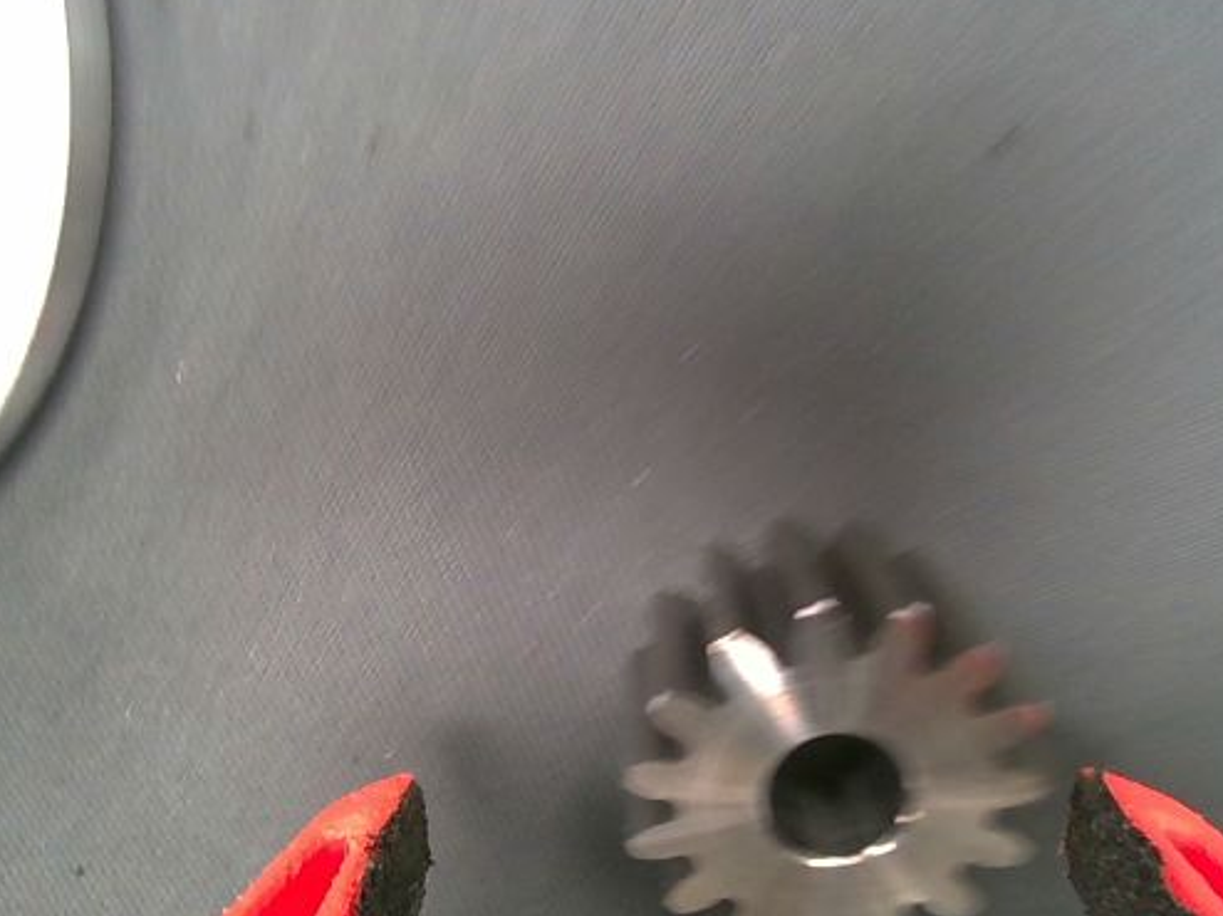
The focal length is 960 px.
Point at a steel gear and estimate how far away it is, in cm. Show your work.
Position in the image: (833, 778)
Edges: (651, 722), (1022, 768)
Size in the image = √((1022 − 651)² + (768 − 722)²) = 374 px
Physical size ≈ 3.8 cm
Depth = focal length × physical size ÷ size in the image = 960 × 3.8 ÷ 374 = 9.8 cm
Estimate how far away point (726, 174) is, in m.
0.097
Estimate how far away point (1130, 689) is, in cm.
12.0
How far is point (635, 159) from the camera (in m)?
0.097
